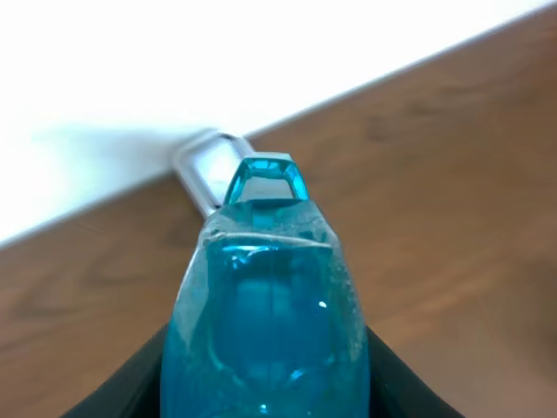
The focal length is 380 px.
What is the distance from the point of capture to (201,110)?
18.64 inches

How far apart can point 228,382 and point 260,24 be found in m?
0.423

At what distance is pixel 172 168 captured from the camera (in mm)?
532

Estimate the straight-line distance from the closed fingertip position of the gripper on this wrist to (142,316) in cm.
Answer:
39.0

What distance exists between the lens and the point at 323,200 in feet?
1.725

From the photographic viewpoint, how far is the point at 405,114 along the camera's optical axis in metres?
0.607

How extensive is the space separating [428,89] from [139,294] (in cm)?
54.6

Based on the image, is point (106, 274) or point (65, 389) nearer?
point (65, 389)

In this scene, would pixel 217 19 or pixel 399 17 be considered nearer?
pixel 217 19

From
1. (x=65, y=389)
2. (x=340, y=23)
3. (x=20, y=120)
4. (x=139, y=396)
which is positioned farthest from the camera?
(x=340, y=23)

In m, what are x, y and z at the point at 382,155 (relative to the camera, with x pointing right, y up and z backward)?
(0.152, 0.080, -0.566)

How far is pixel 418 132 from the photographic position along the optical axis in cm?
59.0

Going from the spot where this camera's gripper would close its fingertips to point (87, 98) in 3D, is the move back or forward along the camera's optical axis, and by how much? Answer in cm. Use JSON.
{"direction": "forward", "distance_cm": 28.1}

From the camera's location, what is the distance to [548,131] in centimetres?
60.2

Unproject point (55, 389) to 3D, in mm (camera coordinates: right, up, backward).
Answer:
(-246, -199, -398)

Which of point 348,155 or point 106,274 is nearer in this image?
point 106,274

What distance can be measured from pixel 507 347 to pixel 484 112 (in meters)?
0.365

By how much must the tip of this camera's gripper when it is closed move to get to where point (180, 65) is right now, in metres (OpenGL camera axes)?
(-0.100, 0.190, -0.308)

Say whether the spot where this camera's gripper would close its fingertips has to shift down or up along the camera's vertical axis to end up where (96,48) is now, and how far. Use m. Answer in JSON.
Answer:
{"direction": "up", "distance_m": 0.184}

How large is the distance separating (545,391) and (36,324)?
580mm

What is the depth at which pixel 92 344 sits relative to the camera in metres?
0.422

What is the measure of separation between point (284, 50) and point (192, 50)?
0.409 feet

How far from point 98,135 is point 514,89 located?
64.7 cm

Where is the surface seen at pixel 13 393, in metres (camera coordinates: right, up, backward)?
(-0.292, -0.203, -0.394)

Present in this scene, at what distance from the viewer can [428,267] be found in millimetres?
484

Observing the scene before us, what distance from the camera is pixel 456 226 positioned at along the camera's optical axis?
515 millimetres

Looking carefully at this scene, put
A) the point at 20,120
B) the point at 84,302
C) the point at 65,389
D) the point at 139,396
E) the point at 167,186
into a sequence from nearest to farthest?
1. the point at 139,396
2. the point at 20,120
3. the point at 65,389
4. the point at 84,302
5. the point at 167,186
